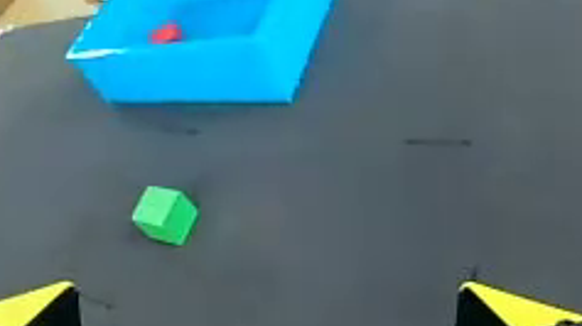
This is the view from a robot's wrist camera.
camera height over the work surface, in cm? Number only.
27.3
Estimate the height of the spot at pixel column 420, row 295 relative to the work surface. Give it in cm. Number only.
0.0
